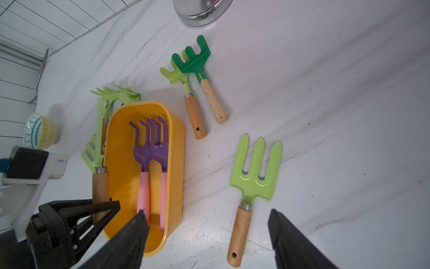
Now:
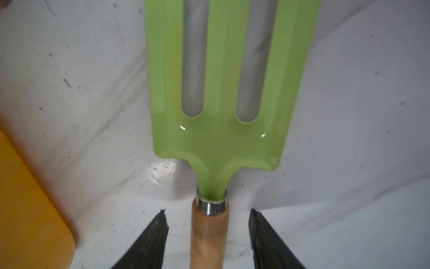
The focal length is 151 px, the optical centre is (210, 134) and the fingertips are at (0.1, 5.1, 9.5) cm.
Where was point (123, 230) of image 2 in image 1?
[202, 219]
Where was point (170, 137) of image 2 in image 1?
[236, 179]
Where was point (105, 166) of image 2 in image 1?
[208, 185]
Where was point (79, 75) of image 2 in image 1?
[213, 155]
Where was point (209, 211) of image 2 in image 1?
[245, 208]
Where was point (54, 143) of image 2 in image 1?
[195, 173]
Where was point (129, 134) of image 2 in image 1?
[221, 176]
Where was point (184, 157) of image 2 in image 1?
[239, 187]
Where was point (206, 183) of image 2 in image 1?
[245, 198]
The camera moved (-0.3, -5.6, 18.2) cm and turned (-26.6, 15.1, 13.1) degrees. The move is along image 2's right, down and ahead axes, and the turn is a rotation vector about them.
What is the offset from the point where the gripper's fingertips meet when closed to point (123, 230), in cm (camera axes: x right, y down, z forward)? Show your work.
Match in image 1: (202, 219)
Lens distortion: small
Without the rotation = (202, 219) rotated by (26.6, -15.1, -13.1) degrees = (174, 147)
Parallax in y = 147 − 230 = -83 px
Pixels from centre = 147 − 134 = 13 px
Depth = (focal length × move down − pixels from centre × move ahead) / parallax = (151 × (-5.6) − 13 × 18.2) / (-83) = (-845.6 − 236.6) / (-83) = -1082.2 / (-83) = 13.0 cm
Right of the camera ≈ -7.5 cm
Down from the camera ≈ 7.7 cm
From the fingertips = (right, down, depth) − fingertips = (-7.5, 7.7, 13.0) − (0.1, 5.1, 9.5) = (-7.6, 2.6, 3.5) cm
Would the fingertips close on that exact spot? no
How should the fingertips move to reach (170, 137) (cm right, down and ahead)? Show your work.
Match in image 1: (236, 179)
Lens distortion: small, but non-square pixels can throw off triangulation
Depth by eye ≈ 7.7 cm
Right of the camera = (x − centre x) × depth / focal length = (170 − 210) × 7.7 / 151 = -2.0 cm
Down from the camera = (y − centre y) × depth / focal length = (137 − 134) × 7.7 / 151 = 0.2 cm
From the fingertips = (right, down, depth) − fingertips = (-2.0, 0.2, 7.7) − (0.1, 5.1, 9.5) = (-2.1, -4.9, -1.8) cm
Would the fingertips close on that exact spot? no
